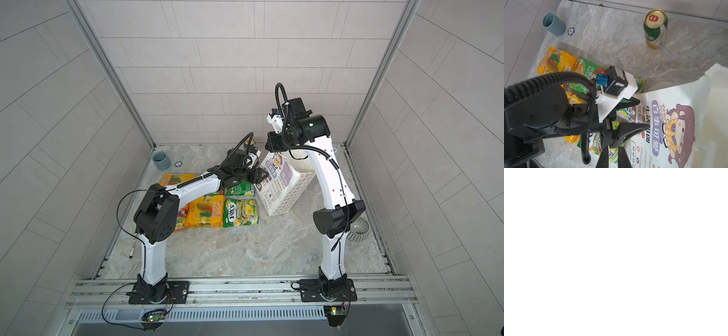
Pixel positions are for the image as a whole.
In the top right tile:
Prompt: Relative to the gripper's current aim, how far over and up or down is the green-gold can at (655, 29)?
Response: 11.9 cm to the right, 6.8 cm up

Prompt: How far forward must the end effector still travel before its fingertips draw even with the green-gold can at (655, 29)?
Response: approx. 29.3 cm

